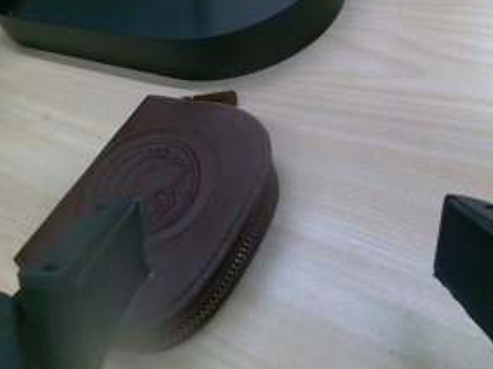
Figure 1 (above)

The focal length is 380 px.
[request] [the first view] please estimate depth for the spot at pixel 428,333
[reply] It's about 12.9 cm away.
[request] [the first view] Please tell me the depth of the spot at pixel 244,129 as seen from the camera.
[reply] 16.4 cm.
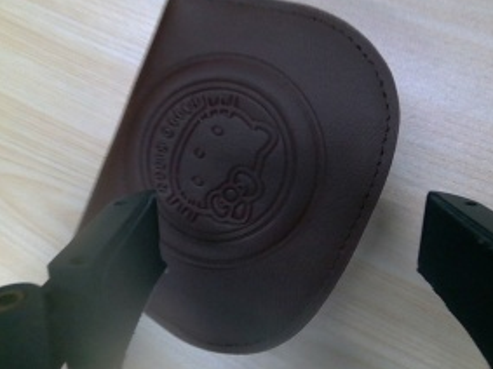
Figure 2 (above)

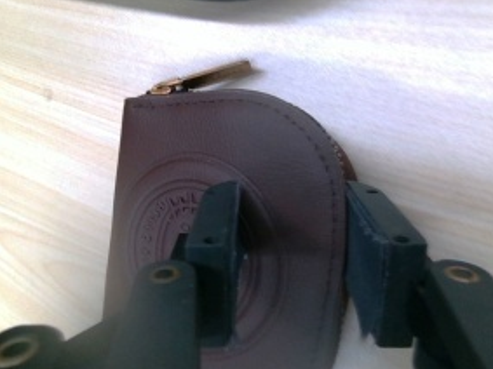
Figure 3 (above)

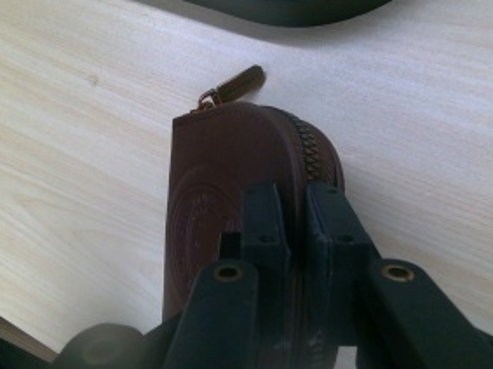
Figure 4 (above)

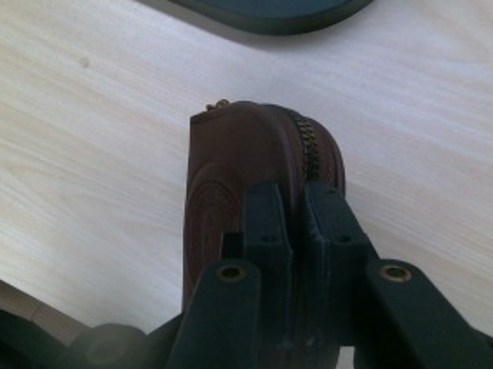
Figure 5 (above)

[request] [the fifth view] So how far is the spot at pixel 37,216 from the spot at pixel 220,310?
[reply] Roughly 22.0 cm in a straight line.
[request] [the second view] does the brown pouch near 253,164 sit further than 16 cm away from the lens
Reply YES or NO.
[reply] NO
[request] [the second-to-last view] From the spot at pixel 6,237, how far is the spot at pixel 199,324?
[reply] Best guess: 21.2 cm.
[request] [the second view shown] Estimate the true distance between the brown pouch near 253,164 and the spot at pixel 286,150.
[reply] Around 1.1 cm.
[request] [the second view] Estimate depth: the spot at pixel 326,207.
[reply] 10.9 cm, roughly.
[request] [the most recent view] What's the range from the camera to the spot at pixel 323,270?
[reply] It's roughly 7.7 cm from the lens.
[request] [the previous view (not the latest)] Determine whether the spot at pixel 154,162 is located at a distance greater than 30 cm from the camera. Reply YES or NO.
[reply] NO
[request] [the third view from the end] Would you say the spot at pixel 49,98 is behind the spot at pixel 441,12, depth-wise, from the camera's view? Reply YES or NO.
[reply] YES
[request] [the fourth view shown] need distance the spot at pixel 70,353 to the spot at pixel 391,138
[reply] Around 14.0 cm, point to point.
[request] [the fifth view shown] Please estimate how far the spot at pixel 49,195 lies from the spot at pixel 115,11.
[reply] Estimated: 11.8 cm.
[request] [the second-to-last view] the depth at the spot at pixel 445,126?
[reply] Looks like 15.1 cm.
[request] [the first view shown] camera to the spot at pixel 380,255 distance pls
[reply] Its depth is about 14.8 cm.
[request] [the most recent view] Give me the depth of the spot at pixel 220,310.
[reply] Looks like 6.1 cm.
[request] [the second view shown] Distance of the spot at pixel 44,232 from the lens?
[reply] 16.4 cm.
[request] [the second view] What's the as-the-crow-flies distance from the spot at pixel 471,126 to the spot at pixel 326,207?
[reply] About 5.7 cm, straight-line.
